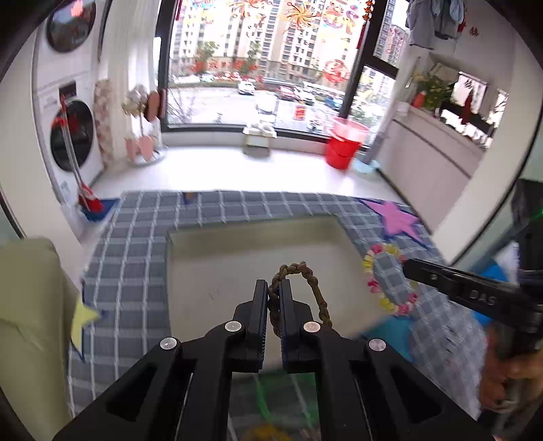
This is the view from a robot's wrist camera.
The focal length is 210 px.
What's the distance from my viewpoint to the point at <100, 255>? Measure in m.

approximately 0.255 m

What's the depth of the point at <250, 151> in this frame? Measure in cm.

approximately 181.0 cm

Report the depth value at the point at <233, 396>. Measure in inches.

approximately 7.0 in

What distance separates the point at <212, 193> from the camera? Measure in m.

approximately 0.410 m

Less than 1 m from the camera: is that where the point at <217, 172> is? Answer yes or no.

no

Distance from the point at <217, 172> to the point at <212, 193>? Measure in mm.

approximately 1171 mm

